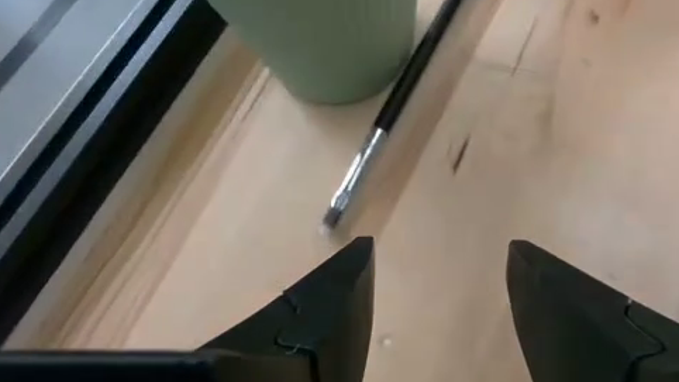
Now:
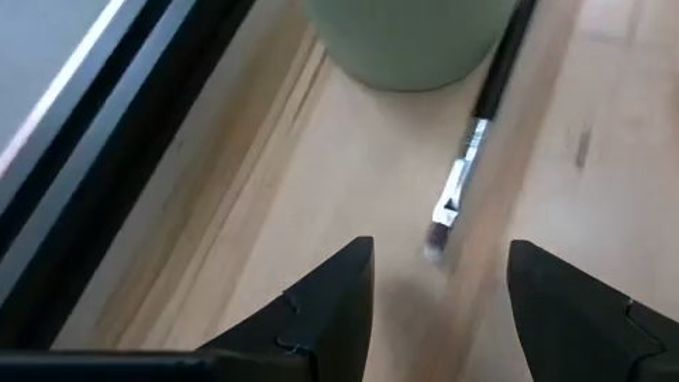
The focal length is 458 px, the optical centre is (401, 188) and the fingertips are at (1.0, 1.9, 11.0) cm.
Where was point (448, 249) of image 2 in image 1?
[339, 228]
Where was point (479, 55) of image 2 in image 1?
[389, 77]
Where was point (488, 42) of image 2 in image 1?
[396, 67]
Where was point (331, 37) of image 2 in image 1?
[270, 61]
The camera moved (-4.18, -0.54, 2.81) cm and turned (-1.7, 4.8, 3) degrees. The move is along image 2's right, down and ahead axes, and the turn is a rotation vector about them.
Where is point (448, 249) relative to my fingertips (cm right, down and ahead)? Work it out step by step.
Match in image 1: (339, 228)
Lens distortion: small
Corrected for the turn = (339, 228) rotated by (1.7, -4.8, -3) degrees = (301, 219)
Shift in x = 301 − 448 = -147 px
Pixels from centre = 301 − 401 = -100 px
Depth = (focal length × move right − pixels from centre × move ahead) / shift = (458 × (-4.18) − (-100) × 2.81) / (-147) = (-1914.44 − (-281)) / (-147) = -1633.44 / (-147) = 11.1 cm
Right of the camera = (x − centre x) × depth / focal length = (448 − 401) × 11.1 / 458 = 1.1 cm
Down from the camera = (y − centre y) × depth / focal length = (249 − 188) × 11.1 / 458 = 1.5 cm
From the fingertips = (right, down, depth) − fingertips = (1.1, 1.5, 11.1) − (1.0, 1.9, 11.0) = (0.1, -0.4, 0.1) cm
Would closing now pinch that exact spot? yes
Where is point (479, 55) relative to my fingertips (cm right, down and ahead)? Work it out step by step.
Match in image 1: (389, 77)
Lens distortion: small
Corrected for the turn = (389, 77) rotated by (1.7, -4.8, -3) degrees = (344, 64)
Shift in x = 344 − 479 = -135 px
Pixels from centre = 344 − 401 = -57 px
Depth = (focal length × move right − pixels from centre × move ahead) / shift = (458 × (-4.18) − (-57) × 2.81) / (-135) = (-1914.44 − (-160.17)) / (-135) = -1754.27 / (-135) = 13.0 cm
Right of the camera = (x − centre x) × depth / focal length = (479 − 401) × 13.0 / 458 = 2.2 cm
Down from the camera = (y − centre y) × depth / focal length = (55 − 188) × 13.0 / 458 = -3.8 cm
From the fingertips = (right, down, depth) − fingertips = (2.2, -3.8, 13.0) − (1.0, 1.9, 11.0) = (1.2, -5.7, 2.0) cm
Would closing now pinch that exact spot? no
